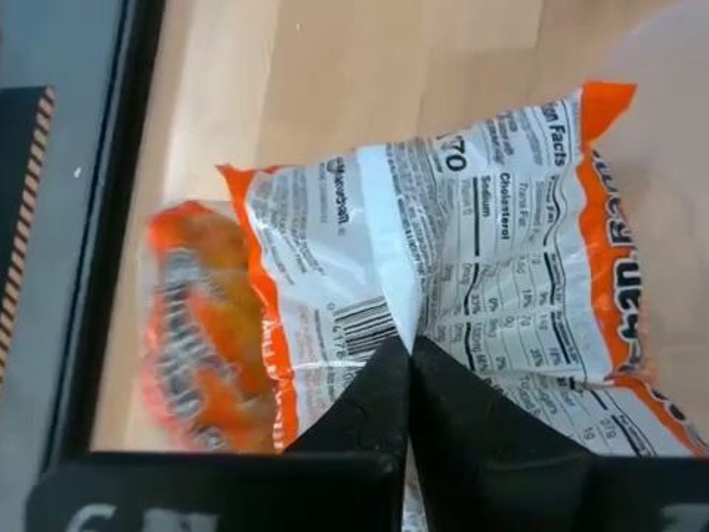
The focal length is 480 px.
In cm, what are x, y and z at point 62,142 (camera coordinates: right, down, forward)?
(-114.0, -48.2, 186.8)

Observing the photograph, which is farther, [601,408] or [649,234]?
[649,234]

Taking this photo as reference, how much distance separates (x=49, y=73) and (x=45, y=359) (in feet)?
3.80

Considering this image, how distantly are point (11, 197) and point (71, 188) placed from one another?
1.475ft

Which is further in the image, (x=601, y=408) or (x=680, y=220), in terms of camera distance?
(x=680, y=220)

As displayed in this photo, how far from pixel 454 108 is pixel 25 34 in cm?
255.4

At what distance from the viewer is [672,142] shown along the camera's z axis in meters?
0.17

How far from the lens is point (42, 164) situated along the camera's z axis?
76.28 inches

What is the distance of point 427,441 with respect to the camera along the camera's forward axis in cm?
8.2

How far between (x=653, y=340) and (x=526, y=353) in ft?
0.26

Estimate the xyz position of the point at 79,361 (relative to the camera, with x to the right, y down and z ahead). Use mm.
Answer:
(-174, 60, 300)

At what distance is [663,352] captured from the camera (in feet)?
0.54

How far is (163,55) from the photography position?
1.010ft

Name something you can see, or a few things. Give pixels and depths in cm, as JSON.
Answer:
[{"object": "pink-orange noodle packet", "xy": [474, 222], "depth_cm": 12.0}]

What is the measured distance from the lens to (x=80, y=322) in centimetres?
30.2

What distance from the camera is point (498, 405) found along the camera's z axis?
0.07m

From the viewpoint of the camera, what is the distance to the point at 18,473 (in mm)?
1798
